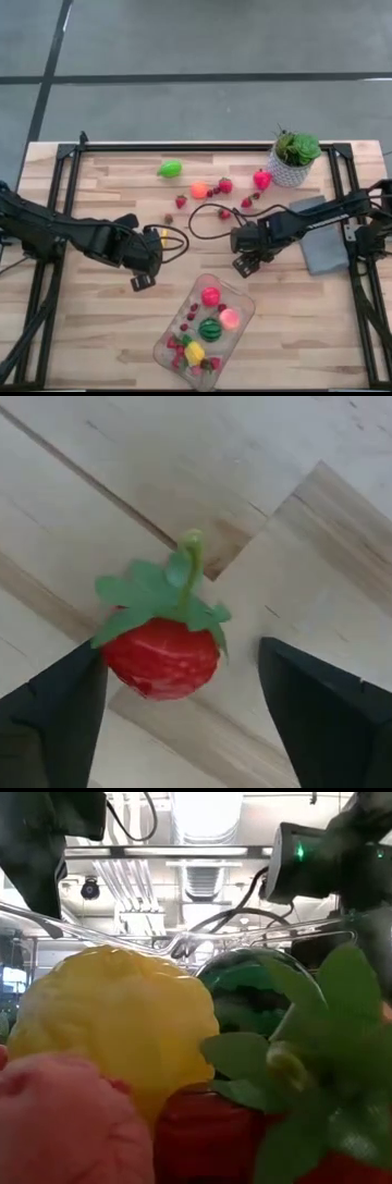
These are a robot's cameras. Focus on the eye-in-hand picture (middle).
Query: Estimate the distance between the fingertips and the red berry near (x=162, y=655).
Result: Approximately 0.017m.
